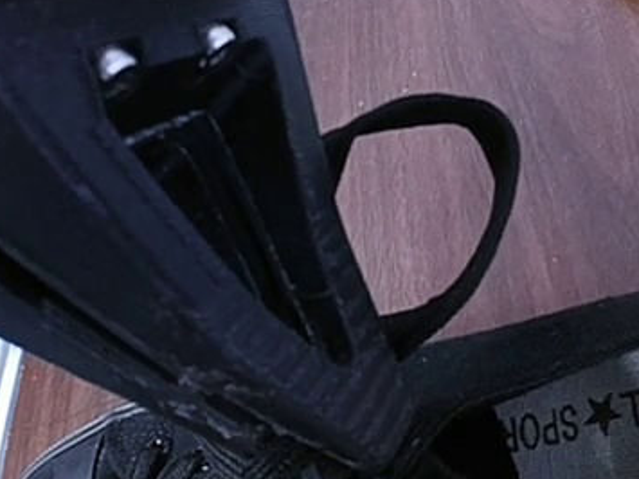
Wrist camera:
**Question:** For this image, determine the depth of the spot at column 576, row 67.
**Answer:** 214 millimeters

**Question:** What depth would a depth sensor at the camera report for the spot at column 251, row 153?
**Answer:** 95 millimeters

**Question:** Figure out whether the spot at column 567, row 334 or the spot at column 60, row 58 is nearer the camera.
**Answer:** The spot at column 60, row 58

